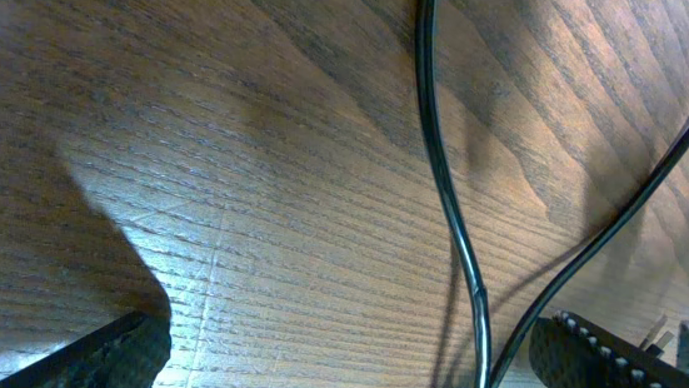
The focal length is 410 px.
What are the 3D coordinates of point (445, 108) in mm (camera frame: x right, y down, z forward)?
(28, -24, 111)

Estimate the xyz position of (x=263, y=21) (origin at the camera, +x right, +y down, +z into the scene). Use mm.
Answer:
(-17, -35, 83)

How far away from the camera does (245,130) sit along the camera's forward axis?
89 millimetres

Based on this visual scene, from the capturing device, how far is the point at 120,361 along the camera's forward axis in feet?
0.261

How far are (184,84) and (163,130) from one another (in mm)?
10

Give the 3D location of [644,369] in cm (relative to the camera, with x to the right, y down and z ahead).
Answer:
(5.2, 3.0, 6.8)

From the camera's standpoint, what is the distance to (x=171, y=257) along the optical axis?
0.093 metres

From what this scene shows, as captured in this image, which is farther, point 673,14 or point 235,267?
point 673,14

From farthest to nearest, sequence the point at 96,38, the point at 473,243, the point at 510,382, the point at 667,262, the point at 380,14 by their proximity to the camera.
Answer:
the point at 667,262 → the point at 510,382 → the point at 473,243 → the point at 380,14 → the point at 96,38

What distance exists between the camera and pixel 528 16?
112mm

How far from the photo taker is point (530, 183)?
0.140 meters

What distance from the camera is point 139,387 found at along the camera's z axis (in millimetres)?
87

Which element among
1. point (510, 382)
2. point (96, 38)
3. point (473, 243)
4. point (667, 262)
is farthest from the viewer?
point (667, 262)

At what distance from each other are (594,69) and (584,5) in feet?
0.075

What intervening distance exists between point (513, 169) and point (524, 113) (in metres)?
0.019

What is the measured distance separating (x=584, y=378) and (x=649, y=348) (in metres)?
0.248

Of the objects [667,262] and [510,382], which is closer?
[510,382]

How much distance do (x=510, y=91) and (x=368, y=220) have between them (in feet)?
0.189

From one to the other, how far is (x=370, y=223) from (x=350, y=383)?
0.062 meters

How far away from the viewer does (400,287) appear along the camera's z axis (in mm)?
131

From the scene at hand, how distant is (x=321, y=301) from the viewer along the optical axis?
0.119 m

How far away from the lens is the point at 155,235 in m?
0.090
